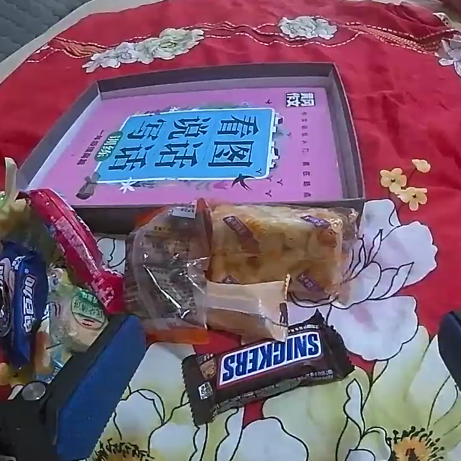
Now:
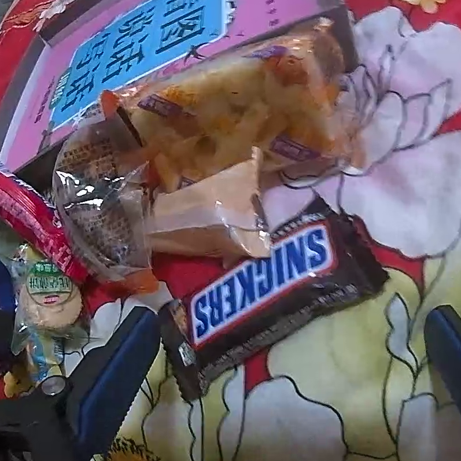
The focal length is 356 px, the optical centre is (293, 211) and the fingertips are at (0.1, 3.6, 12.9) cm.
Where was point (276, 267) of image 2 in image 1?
[287, 349]
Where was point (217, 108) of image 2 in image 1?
[275, 243]
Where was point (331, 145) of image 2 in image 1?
[332, 286]
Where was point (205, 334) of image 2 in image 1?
[229, 379]
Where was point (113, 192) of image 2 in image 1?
[182, 268]
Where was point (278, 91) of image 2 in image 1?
[315, 247]
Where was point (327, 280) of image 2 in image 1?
[317, 364]
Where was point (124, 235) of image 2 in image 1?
[186, 301]
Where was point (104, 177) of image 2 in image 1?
[177, 255]
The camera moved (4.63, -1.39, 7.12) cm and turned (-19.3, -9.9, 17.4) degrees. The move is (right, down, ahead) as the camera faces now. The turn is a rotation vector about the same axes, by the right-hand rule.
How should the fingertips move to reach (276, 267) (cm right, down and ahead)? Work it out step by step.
Match in image 1: (287, 349)
Lens distortion: small
Without the rotation = (287, 349) rotated by (19.3, 9.9, -17.4) degrees = (369, 212)
Parallax in x = 369 − 276 = 93 px
Pixels from centre = 369 − 293 = 76 px
Depth = (focal length × move right − pixels from centre × move ahead) ÷ parallax = (356 × 4.63 − 76 × 7.12) ÷ 93 = (1648.28 − 541.12) ÷ 93 = 1107.16 ÷ 93 = 11.9 cm
Right of the camera = (x − centre x) × depth ÷ focal length = (276 − 293) × 11.9 ÷ 356 = -0.6 cm
Down from the camera = (y − centre y) × depth ÷ focal length = (267 − 211) × 11.9 ÷ 356 = 1.9 cm
From the fingertips = (right, down, depth) − fingertips = (-0.6, 1.9, 11.9) − (0.1, 3.6, 12.9) = (-0.7, -1.7, -1.0) cm
Between the fingers? no
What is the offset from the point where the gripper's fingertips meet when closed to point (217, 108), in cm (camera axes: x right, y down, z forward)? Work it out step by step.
Match in image 1: (275, 243)
Lens distortion: small
Without the rotation = (275, 243) rotated by (19.3, 9.9, -17.4) degrees = (329, 117)
Parallax in x = 329 − 217 = 112 px
Pixels from centre = 329 − 293 = 36 px
Depth = (focal length × move right − pixels from centre × move ahead) ÷ parallax = (356 × 4.63 − 36 × 7.12) ÷ 112 = (1648.28 − 256.32) ÷ 112 = 1391.96 ÷ 112 = 12.4 cm
Right of the camera ≈ -2.8 cm
Down from the camera ≈ -3.8 cm
From the fingertips = (right, down, depth) − fingertips = (-2.8, -3.8, 12.4) − (0.1, 3.6, 12.9) = (-2.9, -7.4, -0.5) cm
Between the fingers? no
